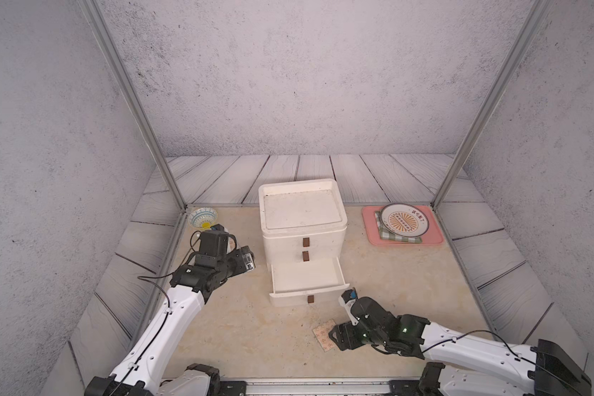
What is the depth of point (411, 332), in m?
0.580
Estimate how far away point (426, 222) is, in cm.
112.9
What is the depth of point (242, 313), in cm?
91.2
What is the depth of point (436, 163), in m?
1.109
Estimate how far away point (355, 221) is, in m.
1.182
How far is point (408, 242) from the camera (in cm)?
107.6
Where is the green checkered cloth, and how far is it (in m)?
(384, 233), 1.105 m
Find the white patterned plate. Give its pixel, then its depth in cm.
(402, 219), 116.0 cm
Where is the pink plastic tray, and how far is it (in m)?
(371, 230), 1.132 m
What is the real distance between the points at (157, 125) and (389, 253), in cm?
100.4
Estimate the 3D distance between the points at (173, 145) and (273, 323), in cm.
76.7
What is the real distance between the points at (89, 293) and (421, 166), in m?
1.226
